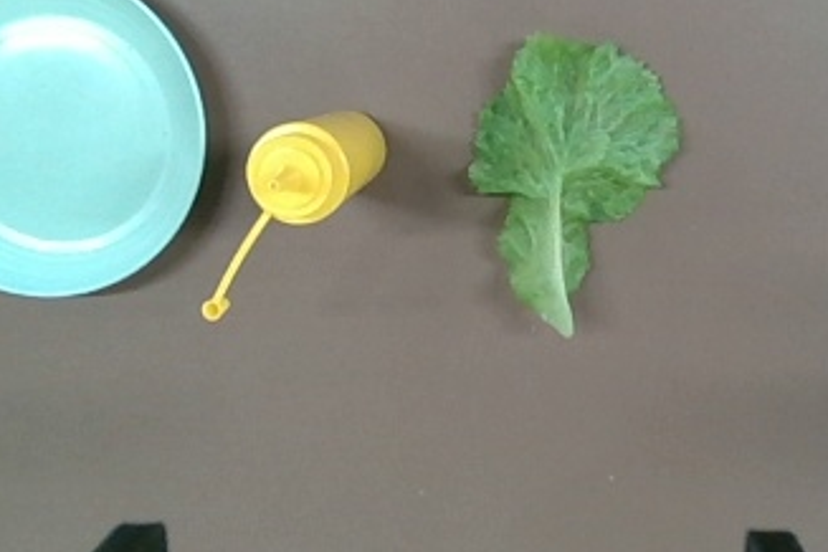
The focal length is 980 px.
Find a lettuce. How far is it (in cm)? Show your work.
Position in the image: (573, 155)
Opposite edges: (505, 260), (624, 55)
Apparent size = √((624 − 505)² + (260 − 55)²) = 237 px
Real size ≈ 14.0 cm
Depth = focal length × real size / apparent size = 980 × 14.0 / 237 = 57.9 cm
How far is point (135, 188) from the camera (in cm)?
58.9
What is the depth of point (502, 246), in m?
0.586
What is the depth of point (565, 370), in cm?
61.4
